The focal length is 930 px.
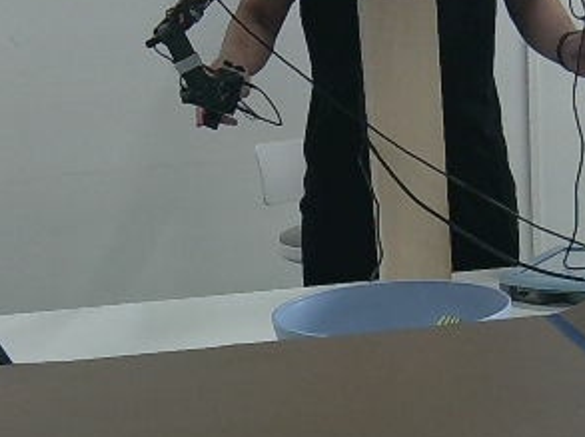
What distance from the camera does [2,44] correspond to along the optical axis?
2.437m

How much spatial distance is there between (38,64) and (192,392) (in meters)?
2.028

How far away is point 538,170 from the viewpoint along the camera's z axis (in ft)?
8.348

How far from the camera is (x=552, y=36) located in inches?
61.67

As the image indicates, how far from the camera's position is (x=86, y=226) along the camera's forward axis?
2.508 metres

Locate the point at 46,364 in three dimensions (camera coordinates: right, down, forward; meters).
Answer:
(-0.173, 0.103, 0.660)

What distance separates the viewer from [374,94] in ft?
4.027

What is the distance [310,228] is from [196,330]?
0.450 metres

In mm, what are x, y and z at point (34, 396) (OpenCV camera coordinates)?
(-162, 112, 587)

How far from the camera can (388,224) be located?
1.243m

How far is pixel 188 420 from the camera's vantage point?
0.515 m

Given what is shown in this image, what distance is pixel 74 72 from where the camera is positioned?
245.5 centimetres

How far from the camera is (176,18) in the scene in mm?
1352

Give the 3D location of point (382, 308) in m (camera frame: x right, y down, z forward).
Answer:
(0.082, 0.081, 0.839)

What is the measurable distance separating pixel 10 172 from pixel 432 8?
61.46 inches

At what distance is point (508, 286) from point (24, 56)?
167.7 centimetres

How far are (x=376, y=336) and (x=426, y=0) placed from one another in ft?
2.221
